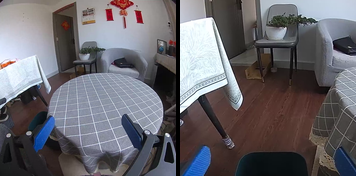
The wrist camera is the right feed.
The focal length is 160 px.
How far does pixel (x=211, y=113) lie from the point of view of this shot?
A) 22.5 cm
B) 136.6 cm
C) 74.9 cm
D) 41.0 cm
C
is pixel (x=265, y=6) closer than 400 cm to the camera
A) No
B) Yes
B
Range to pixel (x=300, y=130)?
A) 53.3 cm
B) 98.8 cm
B
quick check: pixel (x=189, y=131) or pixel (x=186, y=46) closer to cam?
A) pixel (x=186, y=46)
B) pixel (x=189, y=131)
A
